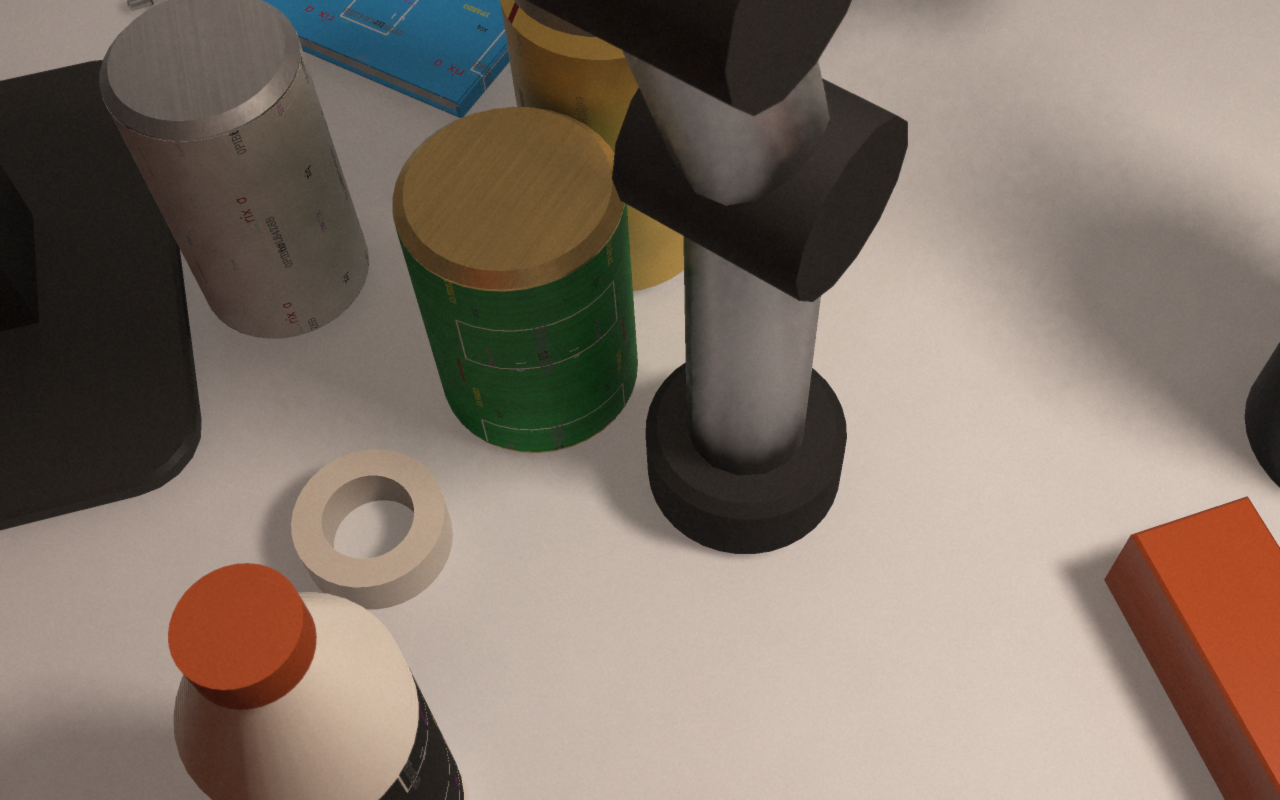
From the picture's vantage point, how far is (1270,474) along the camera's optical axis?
0.50 meters

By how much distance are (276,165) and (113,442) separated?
0.13 metres

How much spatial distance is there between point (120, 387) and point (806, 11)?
354 millimetres

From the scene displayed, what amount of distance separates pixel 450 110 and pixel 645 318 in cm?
13.8

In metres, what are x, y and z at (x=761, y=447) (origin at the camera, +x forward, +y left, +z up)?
(0.459, -0.039, -0.015)

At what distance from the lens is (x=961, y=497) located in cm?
50.6

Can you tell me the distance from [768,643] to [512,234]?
16.3 cm

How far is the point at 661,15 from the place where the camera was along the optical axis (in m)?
0.25

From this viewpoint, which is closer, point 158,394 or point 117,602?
point 117,602

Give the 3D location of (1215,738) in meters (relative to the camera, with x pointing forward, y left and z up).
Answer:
(0.440, -0.178, -0.105)

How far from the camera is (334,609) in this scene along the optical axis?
0.35 m

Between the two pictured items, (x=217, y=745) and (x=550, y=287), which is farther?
(x=550, y=287)

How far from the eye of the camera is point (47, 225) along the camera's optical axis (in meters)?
0.57

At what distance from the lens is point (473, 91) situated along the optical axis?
607mm

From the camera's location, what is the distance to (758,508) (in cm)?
46.9

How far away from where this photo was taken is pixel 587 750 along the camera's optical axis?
1.520ft

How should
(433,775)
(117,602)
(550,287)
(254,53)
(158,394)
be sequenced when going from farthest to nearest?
(158,394) > (117,602) > (254,53) > (550,287) > (433,775)

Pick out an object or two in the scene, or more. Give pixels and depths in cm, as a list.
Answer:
- can [522,275]: 42.9 cm
